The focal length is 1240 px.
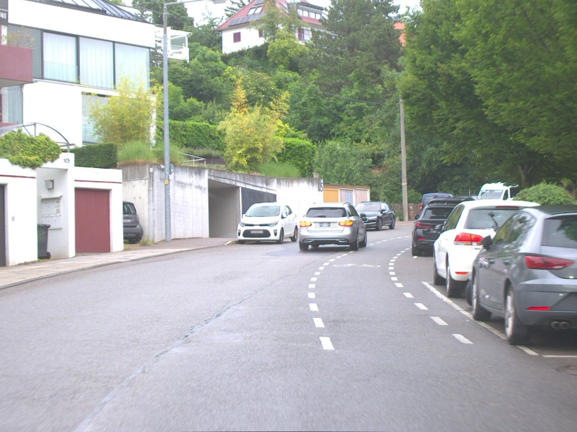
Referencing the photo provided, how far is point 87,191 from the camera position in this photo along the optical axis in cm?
3893

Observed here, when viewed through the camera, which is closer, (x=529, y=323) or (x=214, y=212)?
(x=529, y=323)

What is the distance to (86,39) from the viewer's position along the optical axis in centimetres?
6339

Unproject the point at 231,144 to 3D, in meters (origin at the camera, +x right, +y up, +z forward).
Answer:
(-3.17, 3.95, 69.11)

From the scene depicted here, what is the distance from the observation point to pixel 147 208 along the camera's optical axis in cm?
4407

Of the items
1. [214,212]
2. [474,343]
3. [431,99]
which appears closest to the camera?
[474,343]

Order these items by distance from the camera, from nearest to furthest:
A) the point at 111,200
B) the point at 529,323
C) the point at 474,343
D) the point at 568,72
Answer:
the point at 529,323, the point at 474,343, the point at 568,72, the point at 111,200

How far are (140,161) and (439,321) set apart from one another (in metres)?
31.3

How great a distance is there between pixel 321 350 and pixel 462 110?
88.9 feet

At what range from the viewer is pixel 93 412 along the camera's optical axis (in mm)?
8757

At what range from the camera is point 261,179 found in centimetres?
5663

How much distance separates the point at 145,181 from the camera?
44.3m

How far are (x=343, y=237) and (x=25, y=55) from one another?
13.8 metres

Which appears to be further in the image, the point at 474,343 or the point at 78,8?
the point at 78,8

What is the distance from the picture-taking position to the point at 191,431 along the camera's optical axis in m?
8.06

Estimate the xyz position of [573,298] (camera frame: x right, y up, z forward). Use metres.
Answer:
(2.73, -0.79, 11.89)

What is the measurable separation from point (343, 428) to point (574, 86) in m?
14.2

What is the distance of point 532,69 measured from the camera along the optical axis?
21086mm

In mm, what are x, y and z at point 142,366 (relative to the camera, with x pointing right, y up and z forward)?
(-1296, -1332, 10992)

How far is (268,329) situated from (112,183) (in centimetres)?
2620

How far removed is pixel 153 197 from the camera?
44.1m

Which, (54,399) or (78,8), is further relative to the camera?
(78,8)

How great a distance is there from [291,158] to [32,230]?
122 feet
